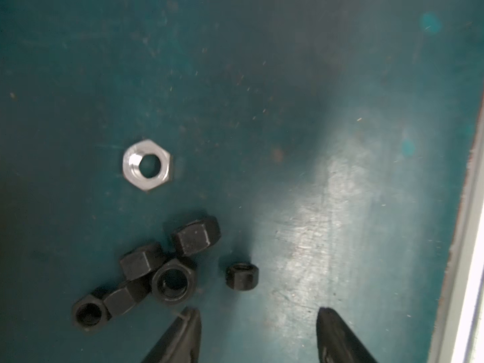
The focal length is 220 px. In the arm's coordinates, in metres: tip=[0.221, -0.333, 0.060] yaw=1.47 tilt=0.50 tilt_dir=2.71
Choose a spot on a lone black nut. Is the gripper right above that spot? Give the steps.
Lone black nut: pixel (242, 276)
Spot straight below the gripper: (249, 289)
Gap right in the picture ~ -0.005 m
Gap up in the picture ~ 0.008 m
Picture right, in the arm's axes = (cos(yaw), sin(yaw)) = (cos(1.47), sin(1.47)) = (0.101, 0.995)
Picture up, in the arm's axes = (-sin(yaw), cos(yaw)) = (-0.995, 0.101)
Move = gap right * picture right + gap up * picture up = -0.005 * (0.101, 0.995) + 0.008 * (-0.995, 0.101) = (-0.008, -0.004) m
New position = tip + move = (0.221, -0.333) + (-0.008, -0.004) = (0.213, -0.337) m
Distance to move = sqrt((-0.008)**2 + (-0.004)**2) = 0.009 m
Lined up (within 0.02 m)? 0.009 < 0.02, so yes
